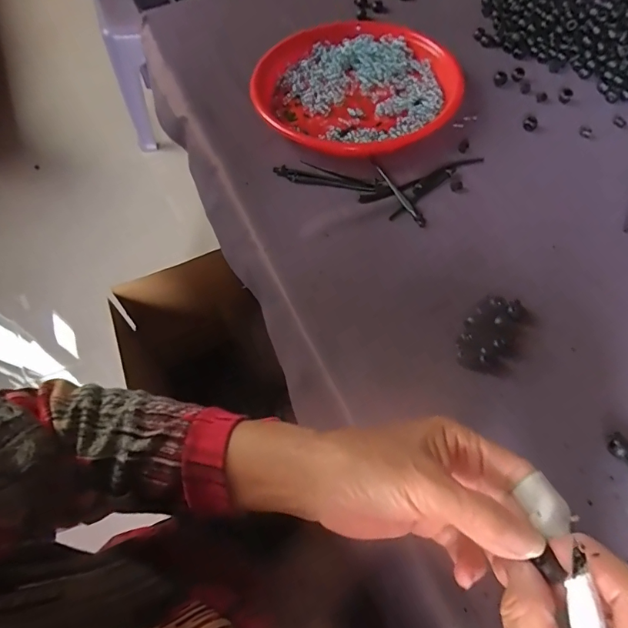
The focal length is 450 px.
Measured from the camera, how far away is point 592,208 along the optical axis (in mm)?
469

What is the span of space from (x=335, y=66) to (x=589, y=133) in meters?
0.329

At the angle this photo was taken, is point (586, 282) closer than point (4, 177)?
Yes

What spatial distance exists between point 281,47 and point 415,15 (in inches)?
9.76

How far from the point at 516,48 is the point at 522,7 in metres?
0.093

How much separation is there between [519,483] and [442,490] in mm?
48

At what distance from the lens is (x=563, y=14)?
624 millimetres

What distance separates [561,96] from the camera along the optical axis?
56.8cm

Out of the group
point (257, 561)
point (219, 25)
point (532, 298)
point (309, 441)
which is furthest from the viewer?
point (219, 25)

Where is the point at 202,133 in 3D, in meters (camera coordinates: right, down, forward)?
(-0.143, -0.231, 0.582)

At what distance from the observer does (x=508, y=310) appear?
403mm

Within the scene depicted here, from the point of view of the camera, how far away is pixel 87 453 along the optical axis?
0.953 feet

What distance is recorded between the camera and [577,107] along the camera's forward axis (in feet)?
1.847

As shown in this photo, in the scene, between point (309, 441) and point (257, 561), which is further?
point (257, 561)

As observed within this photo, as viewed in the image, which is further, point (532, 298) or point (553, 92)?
point (553, 92)

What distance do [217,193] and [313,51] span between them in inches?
10.54

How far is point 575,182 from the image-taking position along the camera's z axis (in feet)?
1.606

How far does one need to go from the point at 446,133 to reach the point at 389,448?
42.5cm

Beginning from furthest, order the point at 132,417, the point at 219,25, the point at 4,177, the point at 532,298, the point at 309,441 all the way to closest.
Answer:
the point at 4,177
the point at 219,25
the point at 532,298
the point at 132,417
the point at 309,441

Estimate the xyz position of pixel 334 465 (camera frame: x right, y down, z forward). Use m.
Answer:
(0.011, 0.080, 0.238)

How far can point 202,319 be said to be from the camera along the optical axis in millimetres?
848

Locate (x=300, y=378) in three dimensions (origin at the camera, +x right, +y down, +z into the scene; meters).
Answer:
(-0.012, 0.060, 0.420)

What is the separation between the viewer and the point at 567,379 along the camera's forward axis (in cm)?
37.6
